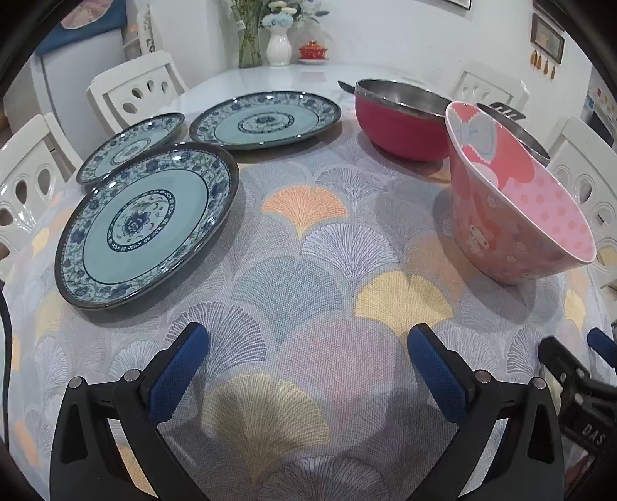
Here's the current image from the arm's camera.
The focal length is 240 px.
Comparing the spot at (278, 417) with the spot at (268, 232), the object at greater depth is the spot at (268, 232).
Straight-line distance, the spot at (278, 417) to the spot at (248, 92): 51 cm.
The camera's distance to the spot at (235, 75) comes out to 55 cm.
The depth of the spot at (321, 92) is 37 cm.
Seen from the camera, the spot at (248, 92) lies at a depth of 38 cm.
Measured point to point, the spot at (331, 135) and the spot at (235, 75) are 60 cm apart.
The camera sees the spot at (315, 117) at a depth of 24 cm.
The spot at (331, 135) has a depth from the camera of 22 cm.
